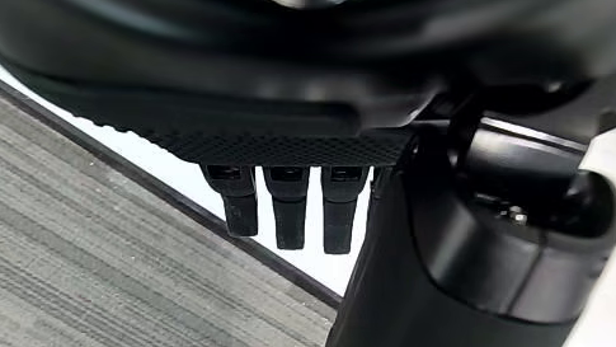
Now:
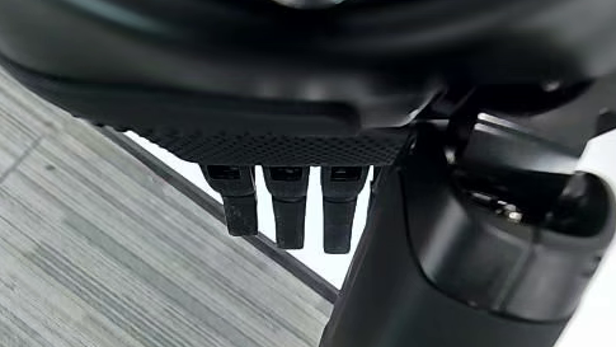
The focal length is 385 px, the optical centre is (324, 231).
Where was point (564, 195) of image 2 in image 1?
on the gripper
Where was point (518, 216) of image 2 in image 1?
on the gripper
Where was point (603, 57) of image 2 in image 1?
on the gripper
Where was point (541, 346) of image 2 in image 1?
on the gripper
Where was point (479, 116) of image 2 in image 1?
on the gripper
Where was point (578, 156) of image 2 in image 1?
on the gripper
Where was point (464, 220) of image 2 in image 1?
on the gripper
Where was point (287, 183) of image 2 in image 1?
on the gripper
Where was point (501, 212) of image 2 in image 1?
on the gripper
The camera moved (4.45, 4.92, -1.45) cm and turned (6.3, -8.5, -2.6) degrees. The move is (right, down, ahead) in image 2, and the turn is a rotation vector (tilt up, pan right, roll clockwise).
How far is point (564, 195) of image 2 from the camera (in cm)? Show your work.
In image 1: it moves with the camera, so can't triangulate
Depth ≈ 5.8 cm
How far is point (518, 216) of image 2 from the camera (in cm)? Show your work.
In image 1: it moves with the camera, so can't triangulate
Depth ≈ 5.9 cm
